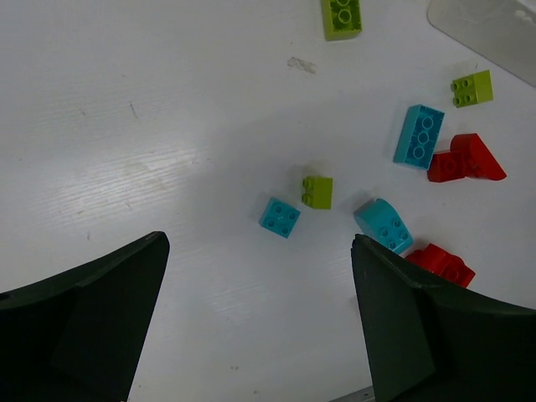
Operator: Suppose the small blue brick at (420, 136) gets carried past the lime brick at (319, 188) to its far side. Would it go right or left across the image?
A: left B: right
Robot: A
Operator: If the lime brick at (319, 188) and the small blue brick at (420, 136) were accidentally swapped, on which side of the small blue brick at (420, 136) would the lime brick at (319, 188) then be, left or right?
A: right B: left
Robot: A
